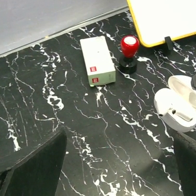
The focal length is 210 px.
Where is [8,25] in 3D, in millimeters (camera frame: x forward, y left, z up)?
(497, 201, 164)

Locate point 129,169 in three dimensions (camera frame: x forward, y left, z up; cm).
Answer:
(33.3, -5.3, -12.0)

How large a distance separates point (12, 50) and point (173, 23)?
38.0 centimetres

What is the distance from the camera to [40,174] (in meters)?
0.106

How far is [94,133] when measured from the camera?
1.231ft

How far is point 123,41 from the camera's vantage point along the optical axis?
39.7 cm

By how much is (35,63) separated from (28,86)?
6.3 centimetres

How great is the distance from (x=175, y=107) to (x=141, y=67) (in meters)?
0.285

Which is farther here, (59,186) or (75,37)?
(75,37)

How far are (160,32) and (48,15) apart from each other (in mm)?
274

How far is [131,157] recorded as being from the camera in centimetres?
34.4

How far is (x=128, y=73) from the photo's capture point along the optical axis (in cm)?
44.6

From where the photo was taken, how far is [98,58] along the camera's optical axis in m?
0.428

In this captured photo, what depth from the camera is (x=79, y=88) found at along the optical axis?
1.430 ft

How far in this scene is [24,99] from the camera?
0.429 meters

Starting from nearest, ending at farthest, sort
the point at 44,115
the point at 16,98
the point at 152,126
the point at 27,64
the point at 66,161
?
1. the point at 66,161
2. the point at 152,126
3. the point at 44,115
4. the point at 16,98
5. the point at 27,64

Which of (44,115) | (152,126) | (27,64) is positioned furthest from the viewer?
(27,64)

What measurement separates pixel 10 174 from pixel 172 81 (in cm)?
16.1

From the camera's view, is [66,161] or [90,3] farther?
[90,3]

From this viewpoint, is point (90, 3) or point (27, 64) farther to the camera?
point (90, 3)

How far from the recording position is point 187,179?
10.9cm

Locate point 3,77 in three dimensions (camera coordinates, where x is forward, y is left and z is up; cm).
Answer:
(46.5, 20.1, 4.3)
